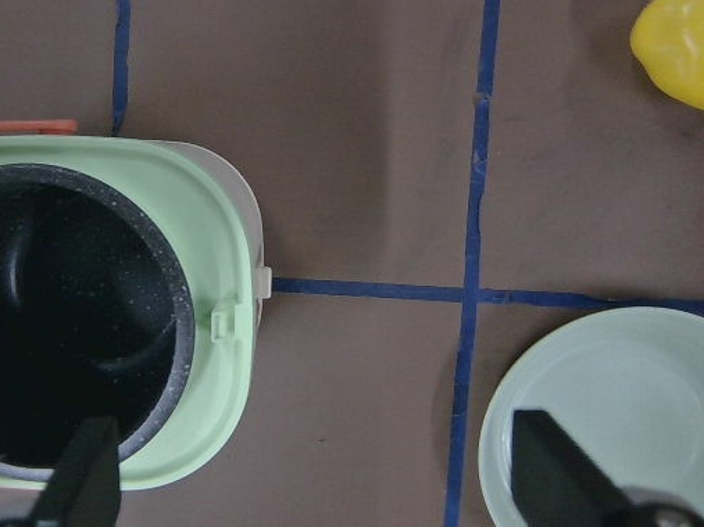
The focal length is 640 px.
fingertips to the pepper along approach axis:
22.9 centimetres
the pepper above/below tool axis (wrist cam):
Up 13.4 centimetres
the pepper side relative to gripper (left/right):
Right
